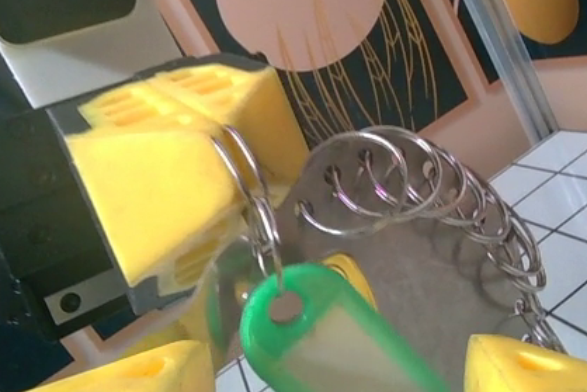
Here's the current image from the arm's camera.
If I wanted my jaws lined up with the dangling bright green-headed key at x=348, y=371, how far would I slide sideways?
Right by 2 millimeters.
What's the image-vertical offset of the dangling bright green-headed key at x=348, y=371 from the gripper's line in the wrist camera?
Down by 5 millimeters.
